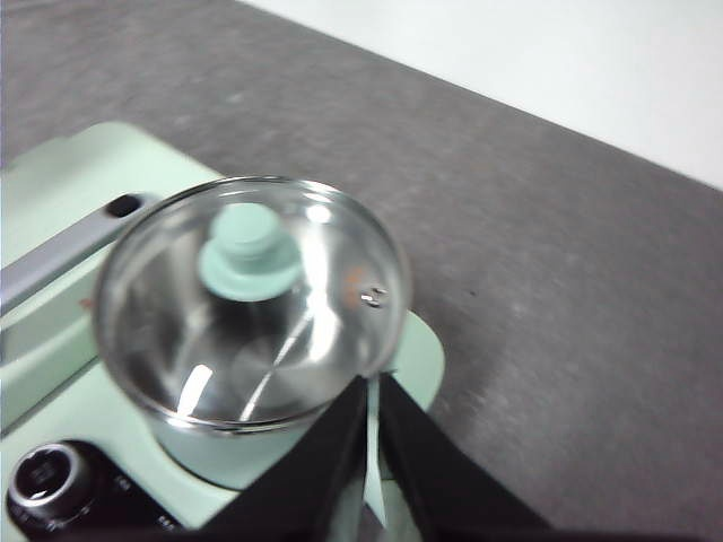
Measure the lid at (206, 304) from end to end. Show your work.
Real size ≈ 15.3 cm
Edge pixels: (95, 304), (407, 304)
Apparent size = 407 - 95 = 312 px
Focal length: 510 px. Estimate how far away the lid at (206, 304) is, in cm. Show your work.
Depth = focal length · real size / apparent size = 510 · 15.3 / 312 = 25.0 cm
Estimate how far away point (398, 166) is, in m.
0.56
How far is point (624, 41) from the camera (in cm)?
52.8
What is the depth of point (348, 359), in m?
0.30
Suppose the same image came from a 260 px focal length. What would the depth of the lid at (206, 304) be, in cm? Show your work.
Depth = focal length · real size / apparent size = 260 · 15.3 / 312 = 12.8 cm
